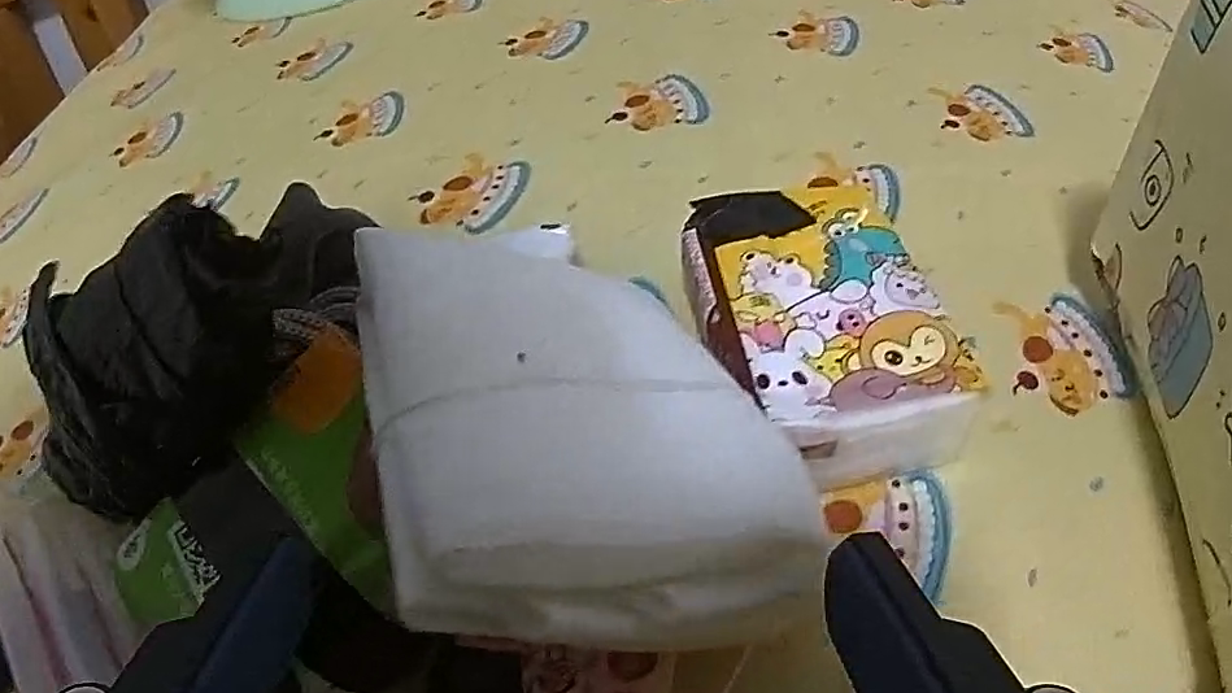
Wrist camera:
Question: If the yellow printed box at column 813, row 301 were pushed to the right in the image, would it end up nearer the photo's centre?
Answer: No

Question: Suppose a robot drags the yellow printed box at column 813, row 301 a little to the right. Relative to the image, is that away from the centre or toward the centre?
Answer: Away from the centre

